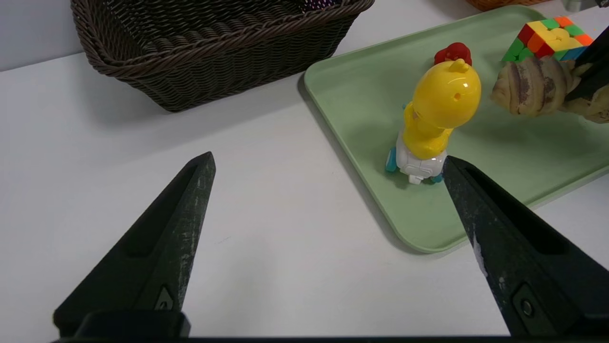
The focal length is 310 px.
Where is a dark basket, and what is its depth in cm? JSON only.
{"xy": [209, 43], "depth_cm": 27.9}
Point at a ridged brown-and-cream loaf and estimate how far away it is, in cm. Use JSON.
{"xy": [533, 85], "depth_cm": 29.3}
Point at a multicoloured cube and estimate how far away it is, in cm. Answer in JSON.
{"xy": [547, 35], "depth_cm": 35.0}
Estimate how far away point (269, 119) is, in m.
0.360
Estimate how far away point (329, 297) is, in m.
0.260
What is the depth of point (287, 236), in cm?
28.8
